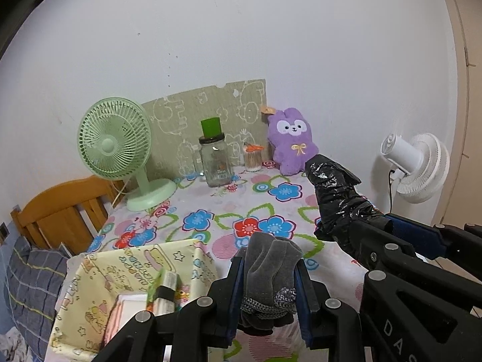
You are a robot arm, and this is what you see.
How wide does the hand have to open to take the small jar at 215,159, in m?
The small jar at 215,159: about 0.073 meters.
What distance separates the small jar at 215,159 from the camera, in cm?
The small jar at 215,159 sits about 52.3 centimeters away.
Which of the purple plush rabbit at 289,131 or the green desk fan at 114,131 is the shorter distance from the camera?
The green desk fan, by the look of it.
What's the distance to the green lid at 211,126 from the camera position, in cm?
About 48.9 centimeters from the camera.
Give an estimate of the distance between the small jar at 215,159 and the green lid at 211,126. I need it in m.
That's roughly 0.090 meters.
